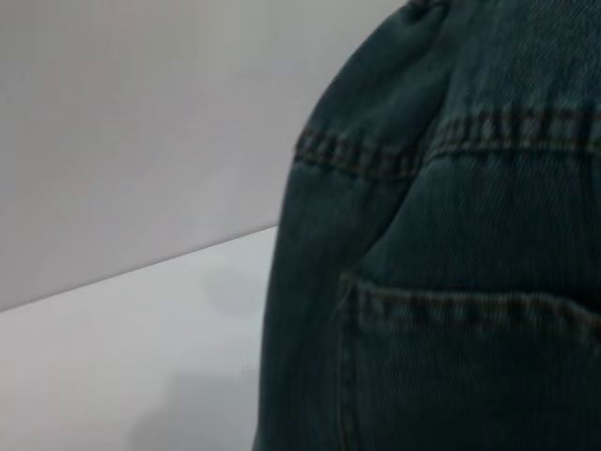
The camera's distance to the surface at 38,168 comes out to 14 inches.
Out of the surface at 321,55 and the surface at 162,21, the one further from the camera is the surface at 321,55.
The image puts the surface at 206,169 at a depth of 19 inches.
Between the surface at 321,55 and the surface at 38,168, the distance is 12 inches.
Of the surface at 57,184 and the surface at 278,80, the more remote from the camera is the surface at 278,80.
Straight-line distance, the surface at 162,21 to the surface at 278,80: 6 inches.
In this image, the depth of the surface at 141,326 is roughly 16 inches.
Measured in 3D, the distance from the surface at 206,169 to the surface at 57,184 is 5 inches.
